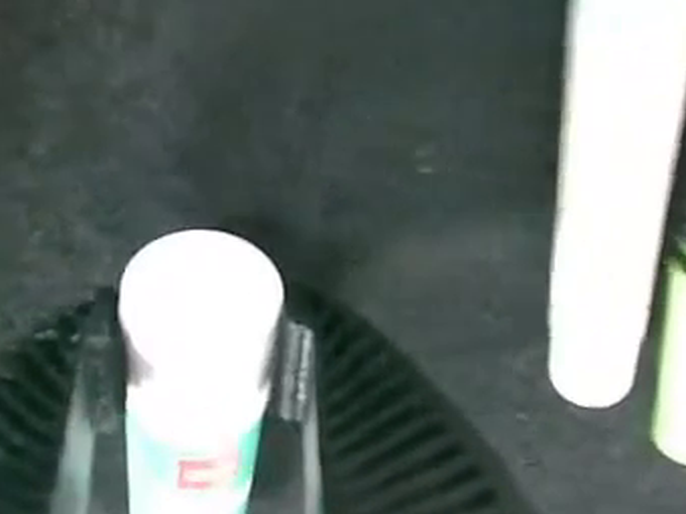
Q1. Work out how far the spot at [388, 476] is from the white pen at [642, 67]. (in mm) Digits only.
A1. 55

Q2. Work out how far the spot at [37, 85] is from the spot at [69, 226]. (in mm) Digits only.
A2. 23

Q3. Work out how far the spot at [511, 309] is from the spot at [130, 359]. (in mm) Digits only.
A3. 58

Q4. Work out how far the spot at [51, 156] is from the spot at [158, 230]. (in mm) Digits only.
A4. 19

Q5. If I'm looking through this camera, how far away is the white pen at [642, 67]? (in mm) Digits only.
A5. 108

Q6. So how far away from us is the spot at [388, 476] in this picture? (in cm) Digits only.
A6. 9.9

